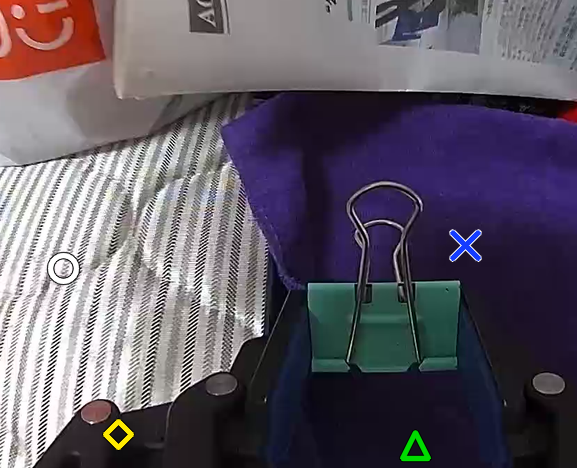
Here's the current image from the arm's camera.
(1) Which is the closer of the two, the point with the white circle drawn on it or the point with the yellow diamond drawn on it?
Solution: the point with the yellow diamond drawn on it
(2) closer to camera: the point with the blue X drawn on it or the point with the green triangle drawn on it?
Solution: the point with the green triangle drawn on it
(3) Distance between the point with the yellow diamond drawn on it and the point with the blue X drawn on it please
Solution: 0.176m
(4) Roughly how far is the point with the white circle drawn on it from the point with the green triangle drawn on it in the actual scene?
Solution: 0.177m
